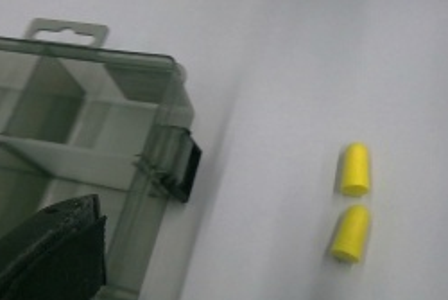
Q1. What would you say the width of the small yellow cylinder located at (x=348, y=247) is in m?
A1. about 0.013 metres

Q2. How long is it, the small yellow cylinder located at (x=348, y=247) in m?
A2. about 0.025 metres

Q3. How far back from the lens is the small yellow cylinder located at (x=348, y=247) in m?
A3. about 0.162 metres

